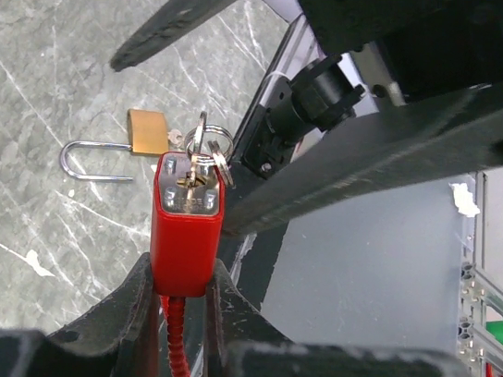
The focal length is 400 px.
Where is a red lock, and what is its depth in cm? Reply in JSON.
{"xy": [187, 217], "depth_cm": 9.9}
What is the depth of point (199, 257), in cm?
10.7
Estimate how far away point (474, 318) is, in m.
0.711
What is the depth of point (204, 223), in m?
0.100
